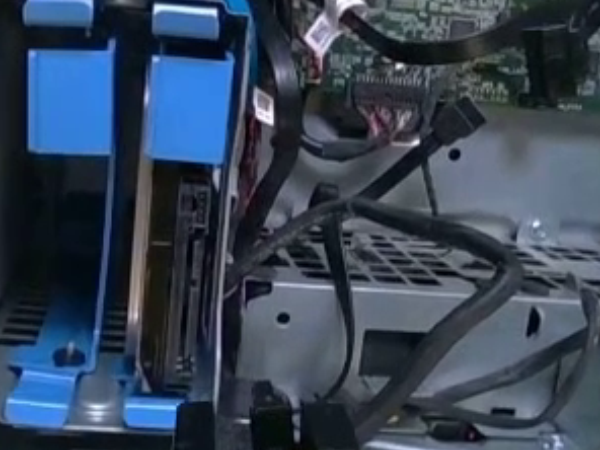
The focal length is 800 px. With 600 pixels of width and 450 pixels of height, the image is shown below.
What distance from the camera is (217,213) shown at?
21.3cm

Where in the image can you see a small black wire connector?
[268,438]

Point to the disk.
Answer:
(177, 278)

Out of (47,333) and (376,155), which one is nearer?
(47,333)

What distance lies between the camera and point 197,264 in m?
0.21

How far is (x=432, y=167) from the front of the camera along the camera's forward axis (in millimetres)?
373

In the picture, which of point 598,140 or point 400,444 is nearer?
point 400,444

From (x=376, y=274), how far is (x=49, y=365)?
0.404 feet

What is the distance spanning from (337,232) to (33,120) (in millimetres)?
121

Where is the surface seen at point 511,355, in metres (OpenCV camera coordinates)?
(0.073, 0.045, 0.294)

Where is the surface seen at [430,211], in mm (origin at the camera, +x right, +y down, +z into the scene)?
(57, -6, 369)

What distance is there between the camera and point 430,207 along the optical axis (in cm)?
35.3

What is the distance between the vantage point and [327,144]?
0.34m

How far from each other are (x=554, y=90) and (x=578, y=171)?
4.7cm

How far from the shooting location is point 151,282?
0.21 m

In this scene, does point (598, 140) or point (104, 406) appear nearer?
point (104, 406)

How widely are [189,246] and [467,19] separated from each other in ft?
0.63

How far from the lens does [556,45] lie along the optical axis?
35.1cm

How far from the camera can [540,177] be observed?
0.38 meters
